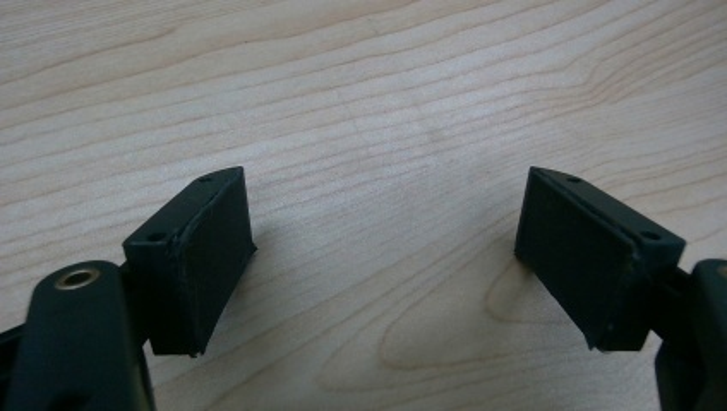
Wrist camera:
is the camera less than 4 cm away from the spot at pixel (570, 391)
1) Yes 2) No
2

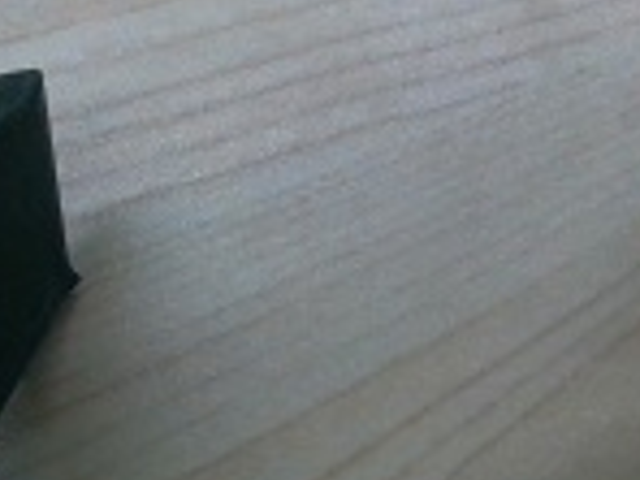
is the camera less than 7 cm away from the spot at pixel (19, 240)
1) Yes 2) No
2

